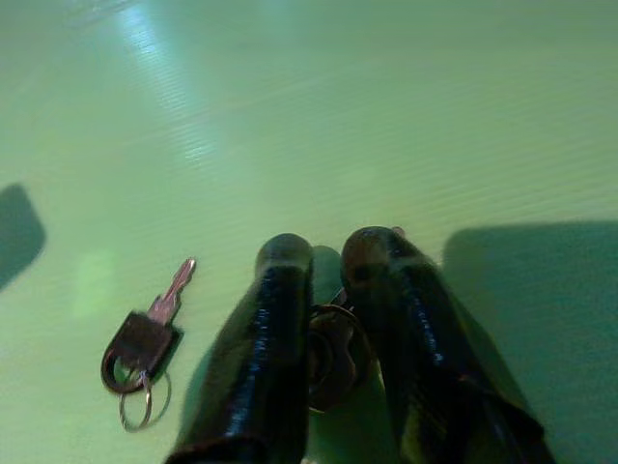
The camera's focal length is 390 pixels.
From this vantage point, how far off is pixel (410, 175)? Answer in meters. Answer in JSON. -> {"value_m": 0.112}
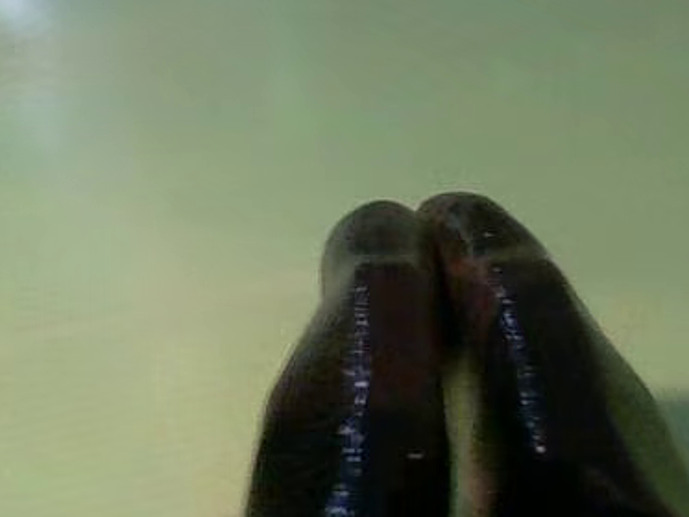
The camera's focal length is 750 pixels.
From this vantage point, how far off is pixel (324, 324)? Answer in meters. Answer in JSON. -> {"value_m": 0.073}
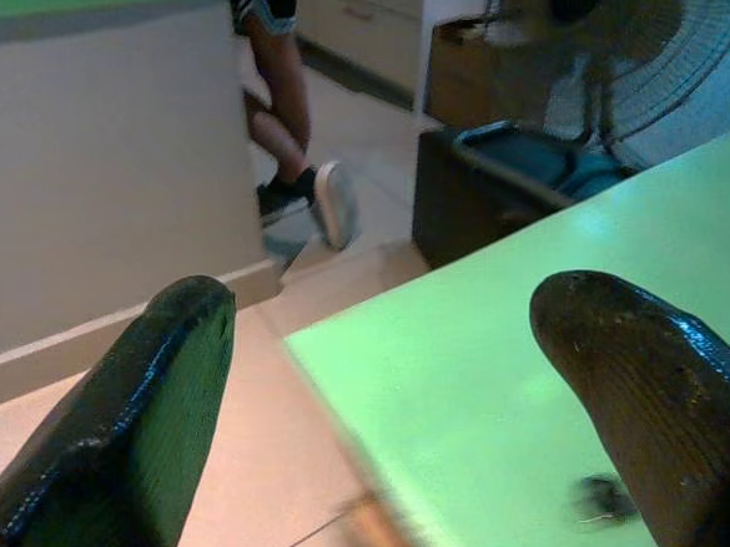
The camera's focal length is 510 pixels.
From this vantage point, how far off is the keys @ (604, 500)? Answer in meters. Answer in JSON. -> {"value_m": 0.220}
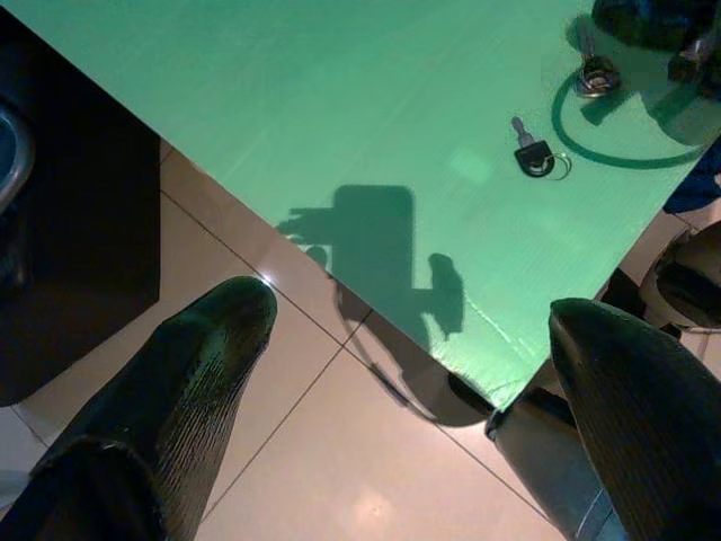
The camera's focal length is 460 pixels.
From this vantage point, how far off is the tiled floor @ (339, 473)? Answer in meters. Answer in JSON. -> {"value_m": 0.784}
